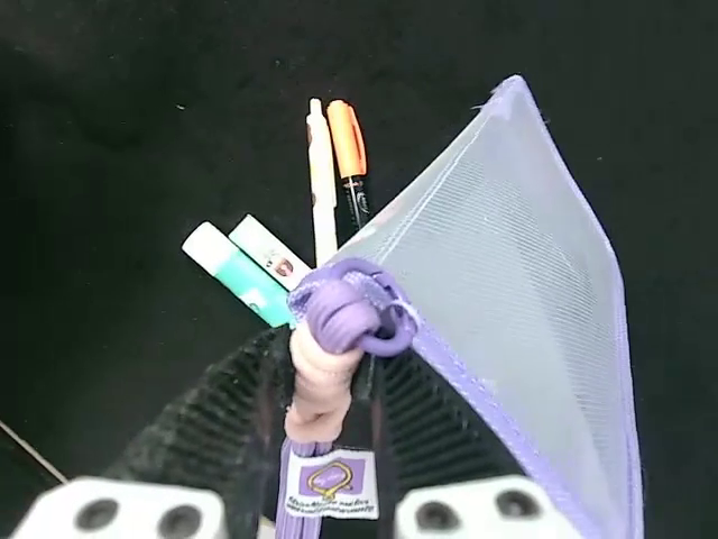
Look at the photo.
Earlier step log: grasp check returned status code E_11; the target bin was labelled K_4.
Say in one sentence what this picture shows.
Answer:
A gripper holds a purple and peach knotted bundle above a dark surface, with a mesh pouch and some stationery nearby.
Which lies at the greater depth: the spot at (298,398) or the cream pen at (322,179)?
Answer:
The cream pen at (322,179)
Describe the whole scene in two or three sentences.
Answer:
A dark surface holds two pens, a green and white tube, a small white block-like item and a translucent mesh pouch with purple edging. In front of them, two ribbed black gripper fingers close around a purple and peach knotted bundle with a small printed tag. White gripper parts with dark round holes are visible along the bottom edge.
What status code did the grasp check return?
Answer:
E_11
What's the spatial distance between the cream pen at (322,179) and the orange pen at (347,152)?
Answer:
2.1 centimetres
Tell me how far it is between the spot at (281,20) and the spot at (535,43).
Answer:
14.7 centimetres
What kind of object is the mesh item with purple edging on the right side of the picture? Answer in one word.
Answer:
Pouch
